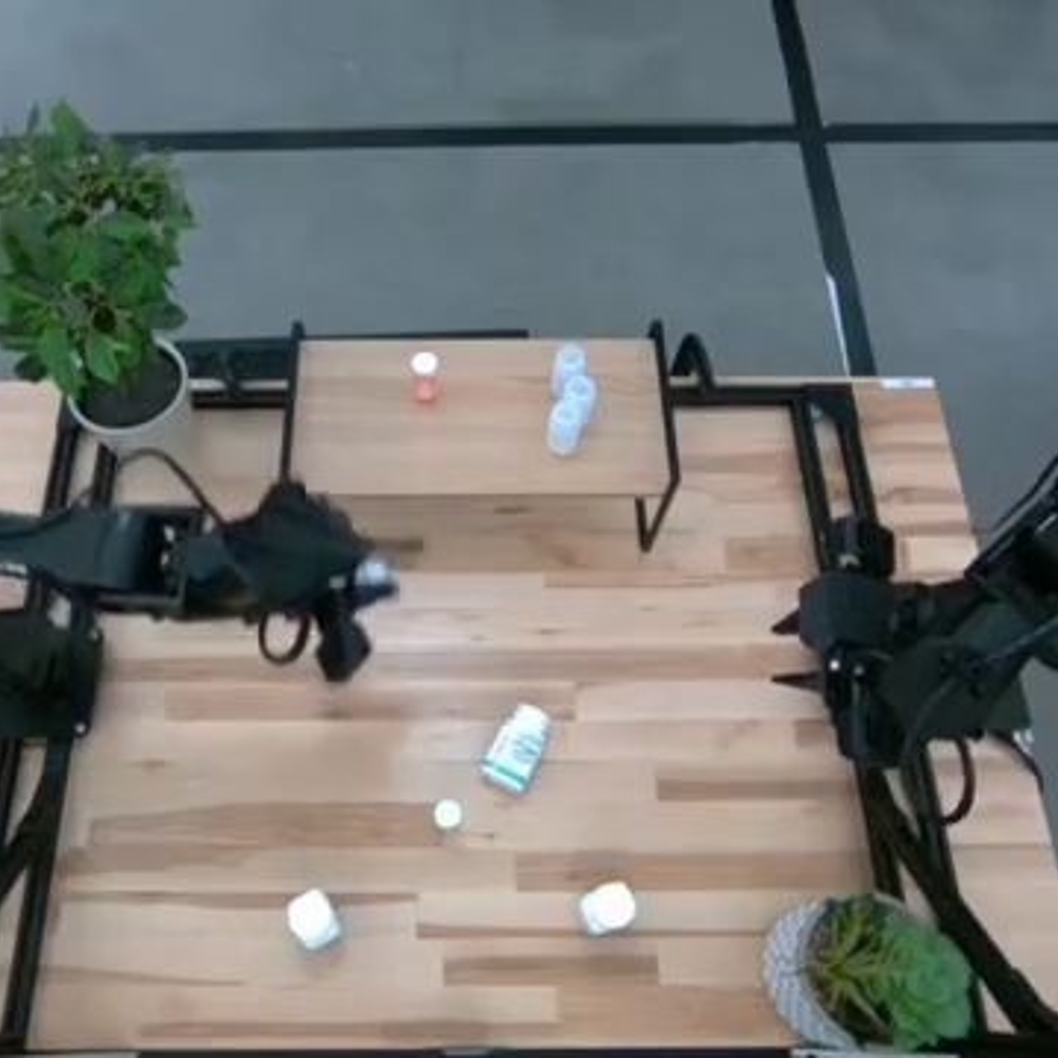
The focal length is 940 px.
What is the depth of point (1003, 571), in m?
0.558
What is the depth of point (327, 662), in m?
0.764
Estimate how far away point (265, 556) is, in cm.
66.5
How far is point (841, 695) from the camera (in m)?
0.671
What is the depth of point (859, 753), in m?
0.633
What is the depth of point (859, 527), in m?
0.691
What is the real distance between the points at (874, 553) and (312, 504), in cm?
43.0
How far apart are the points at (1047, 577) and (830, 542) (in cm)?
16.3
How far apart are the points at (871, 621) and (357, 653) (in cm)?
37.7
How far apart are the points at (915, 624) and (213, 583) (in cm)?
48.7
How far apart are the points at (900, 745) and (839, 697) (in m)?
0.050
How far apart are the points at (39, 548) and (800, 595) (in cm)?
54.2
